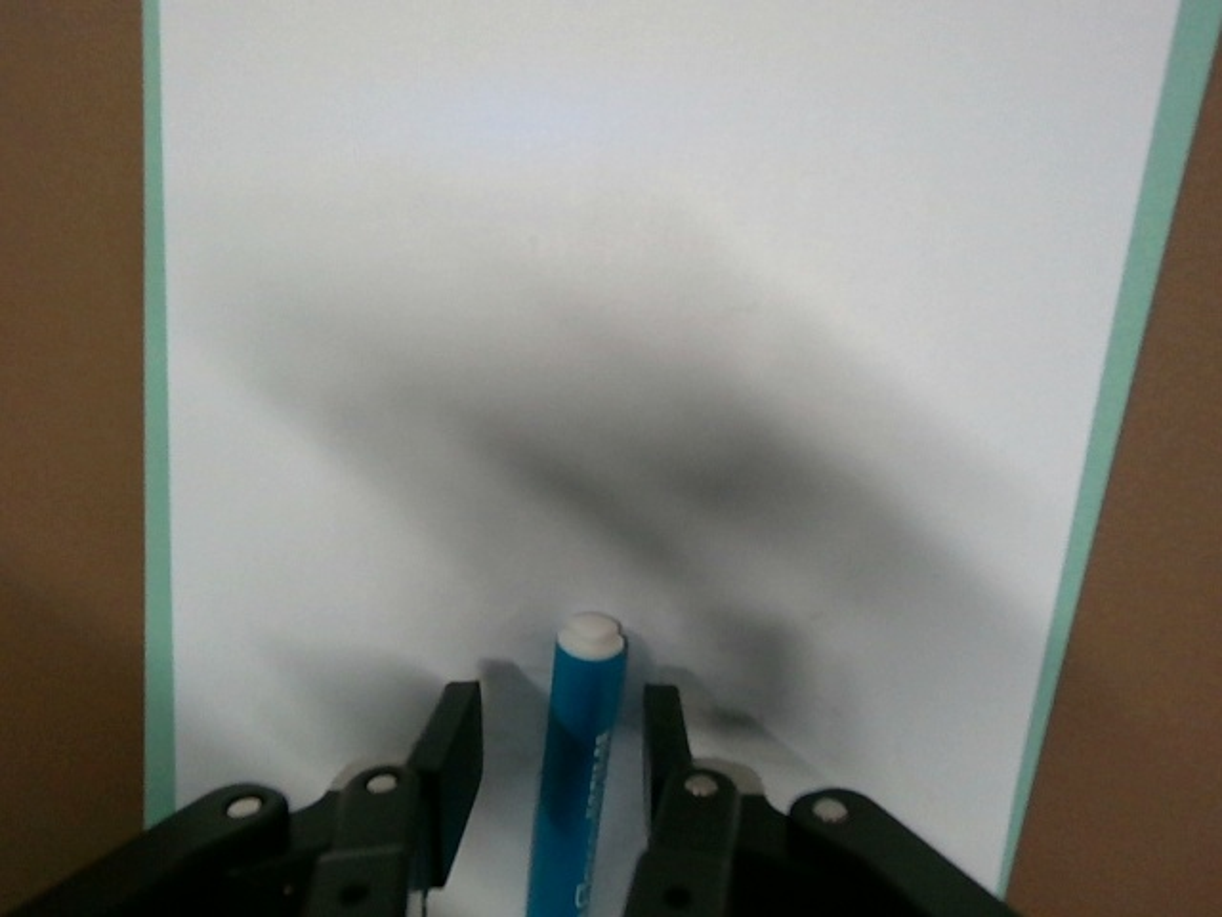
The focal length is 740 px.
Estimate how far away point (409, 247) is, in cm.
16.4
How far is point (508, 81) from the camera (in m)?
0.157
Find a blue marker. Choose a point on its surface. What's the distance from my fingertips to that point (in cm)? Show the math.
Where the fingertips would meet: at (566, 731), depth ≈ 16.4 cm
Blue marker: at (577, 767), depth ≈ 16.8 cm
Forward = object depth - fingertip depth = 16.8 - 16.4 = 0.4 cm
Right of the fingertips ≈ 0.2 cm
Down from the fingertips ≈ 1.0 cm
Total distance = sqrt(forward^2 + right^2 + down^2) = sqrt(0.4^2 + 0.2^2 + 1.0^2) = 1.1 cm
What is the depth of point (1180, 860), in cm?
17.4
